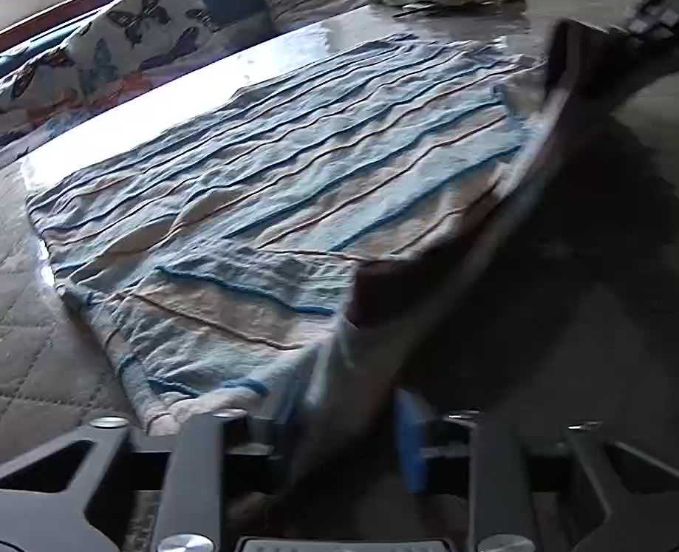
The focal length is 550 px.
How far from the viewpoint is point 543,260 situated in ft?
0.776

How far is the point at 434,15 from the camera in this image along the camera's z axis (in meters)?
0.646

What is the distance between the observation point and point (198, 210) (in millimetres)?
343

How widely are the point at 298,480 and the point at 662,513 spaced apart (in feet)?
0.437

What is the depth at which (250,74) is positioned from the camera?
59.5 cm

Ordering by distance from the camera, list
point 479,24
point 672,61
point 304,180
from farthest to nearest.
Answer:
point 479,24, point 304,180, point 672,61

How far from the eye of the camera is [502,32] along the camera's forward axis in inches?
21.17

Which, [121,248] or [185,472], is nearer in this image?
[185,472]

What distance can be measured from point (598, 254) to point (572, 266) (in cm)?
1.6

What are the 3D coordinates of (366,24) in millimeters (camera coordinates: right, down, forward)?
(35, -334, 677)

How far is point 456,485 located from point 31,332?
27.3 centimetres

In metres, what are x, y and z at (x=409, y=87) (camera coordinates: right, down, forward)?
(0.058, -0.156, 0.435)

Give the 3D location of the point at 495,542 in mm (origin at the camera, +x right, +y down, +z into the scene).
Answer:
(20, 34, 63)

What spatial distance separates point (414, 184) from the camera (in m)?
0.304

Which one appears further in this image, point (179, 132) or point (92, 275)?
point (179, 132)

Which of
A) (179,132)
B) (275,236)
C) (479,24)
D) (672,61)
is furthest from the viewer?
(479,24)

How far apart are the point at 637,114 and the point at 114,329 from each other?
35.1 cm

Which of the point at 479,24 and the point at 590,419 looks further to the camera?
the point at 479,24

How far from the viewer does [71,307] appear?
0.293m

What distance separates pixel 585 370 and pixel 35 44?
84.23 inches

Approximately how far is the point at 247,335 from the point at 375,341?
3.05 inches

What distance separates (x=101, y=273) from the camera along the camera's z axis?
0.983 feet

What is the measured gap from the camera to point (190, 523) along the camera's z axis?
68 mm
